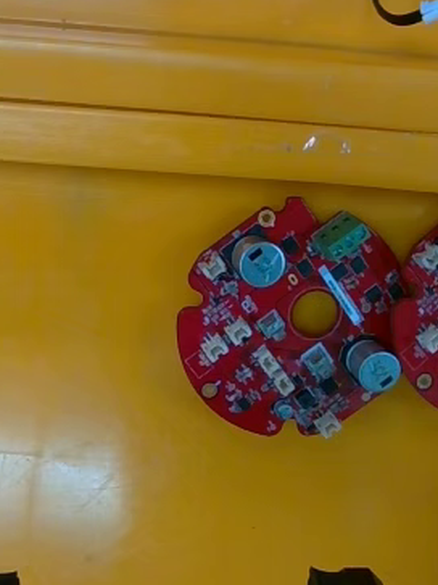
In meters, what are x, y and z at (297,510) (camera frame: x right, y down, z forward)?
(0.035, 0.099, 0.290)

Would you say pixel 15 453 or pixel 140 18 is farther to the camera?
pixel 15 453

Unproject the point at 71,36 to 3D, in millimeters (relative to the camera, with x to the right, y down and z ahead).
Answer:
(-48, -84, 204)

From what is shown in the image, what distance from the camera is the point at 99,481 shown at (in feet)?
0.92

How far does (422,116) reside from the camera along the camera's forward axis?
0.17 meters

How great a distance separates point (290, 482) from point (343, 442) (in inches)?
1.19

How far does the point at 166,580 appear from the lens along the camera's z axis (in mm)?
302

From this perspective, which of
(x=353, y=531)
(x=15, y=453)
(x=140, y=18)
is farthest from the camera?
(x=353, y=531)

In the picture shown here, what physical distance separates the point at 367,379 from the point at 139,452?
10.3cm

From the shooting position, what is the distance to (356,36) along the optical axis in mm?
220

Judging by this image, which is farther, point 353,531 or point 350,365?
point 353,531

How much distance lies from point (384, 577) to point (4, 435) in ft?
0.63

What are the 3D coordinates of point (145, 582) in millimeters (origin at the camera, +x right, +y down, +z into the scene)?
(-35, 139, 301)

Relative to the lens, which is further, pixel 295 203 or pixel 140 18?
pixel 295 203

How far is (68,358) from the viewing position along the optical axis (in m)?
0.26

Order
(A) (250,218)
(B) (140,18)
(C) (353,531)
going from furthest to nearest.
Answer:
(C) (353,531)
(A) (250,218)
(B) (140,18)

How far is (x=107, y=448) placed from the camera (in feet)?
0.90

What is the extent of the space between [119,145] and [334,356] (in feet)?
0.42

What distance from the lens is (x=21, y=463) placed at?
274 mm

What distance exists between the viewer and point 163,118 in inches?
6.48

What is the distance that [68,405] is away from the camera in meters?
0.26

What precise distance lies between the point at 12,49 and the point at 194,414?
165mm

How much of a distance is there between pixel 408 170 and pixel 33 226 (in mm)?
136
